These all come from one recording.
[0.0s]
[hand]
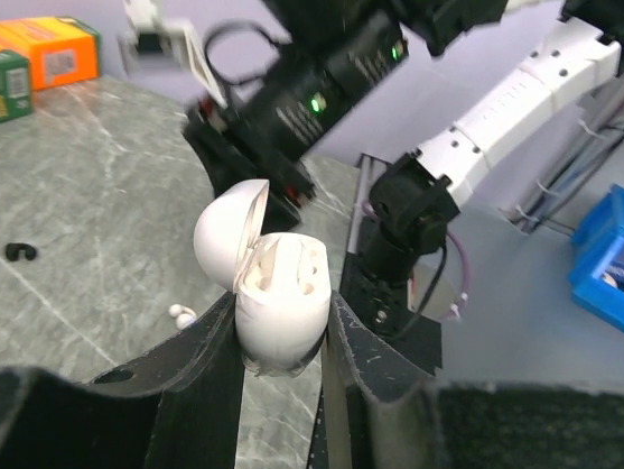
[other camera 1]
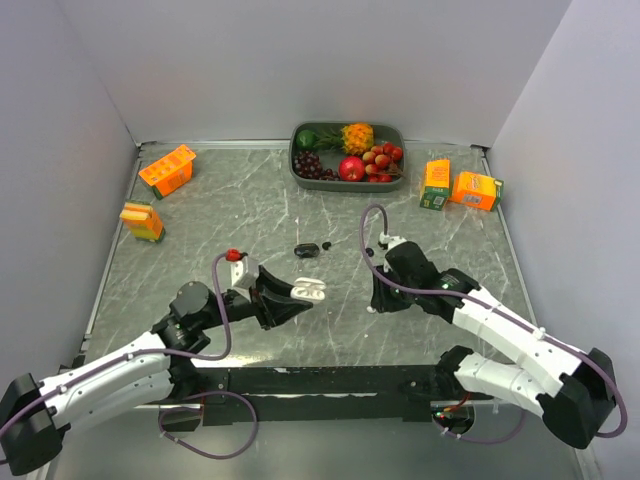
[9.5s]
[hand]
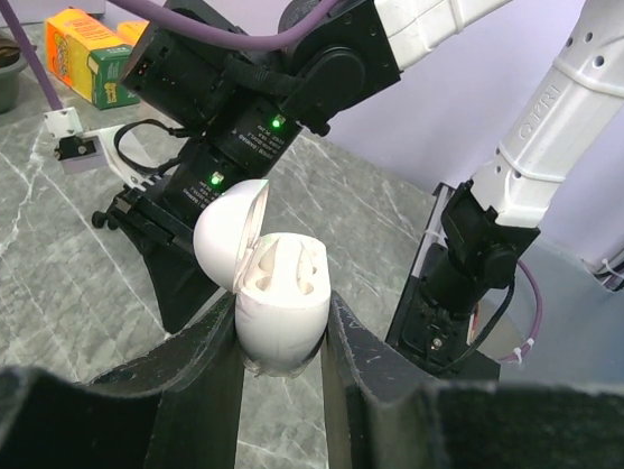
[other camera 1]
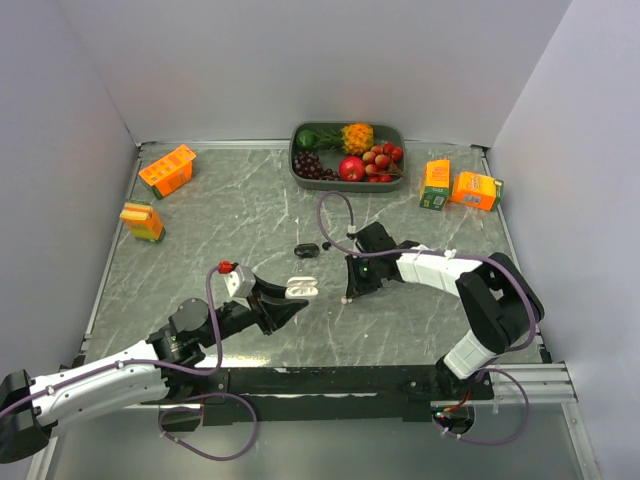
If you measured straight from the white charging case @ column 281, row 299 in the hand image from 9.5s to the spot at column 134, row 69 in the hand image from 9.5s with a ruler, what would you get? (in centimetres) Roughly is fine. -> 21 centimeters
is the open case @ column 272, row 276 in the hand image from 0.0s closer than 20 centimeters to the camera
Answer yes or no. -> yes
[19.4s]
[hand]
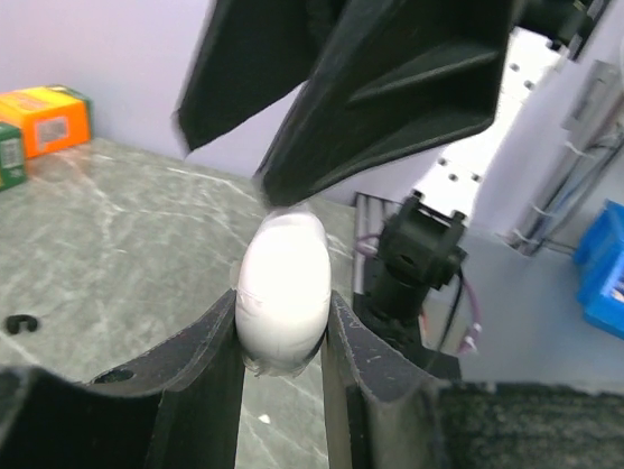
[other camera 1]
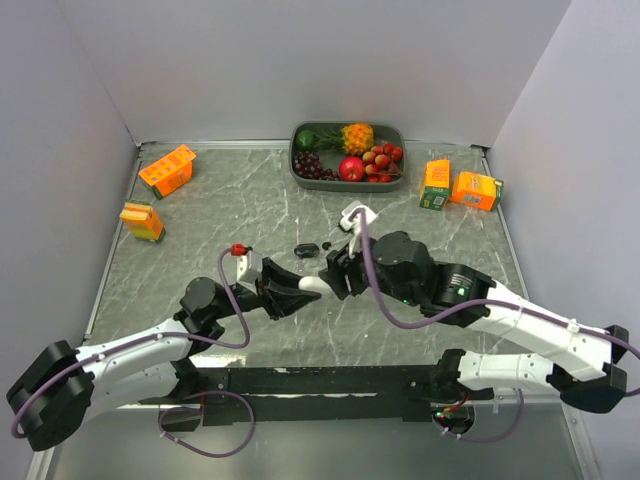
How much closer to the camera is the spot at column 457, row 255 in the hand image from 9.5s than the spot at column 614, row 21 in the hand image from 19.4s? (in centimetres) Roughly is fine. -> 16 centimeters
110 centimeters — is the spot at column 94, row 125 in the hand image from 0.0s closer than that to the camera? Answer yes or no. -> yes
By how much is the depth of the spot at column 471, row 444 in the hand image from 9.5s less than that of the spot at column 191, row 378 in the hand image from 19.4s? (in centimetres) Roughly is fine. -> 4 centimeters
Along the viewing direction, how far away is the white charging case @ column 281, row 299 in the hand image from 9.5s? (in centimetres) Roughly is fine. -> 10 centimeters
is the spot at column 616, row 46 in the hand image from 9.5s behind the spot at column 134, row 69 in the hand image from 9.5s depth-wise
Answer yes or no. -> yes
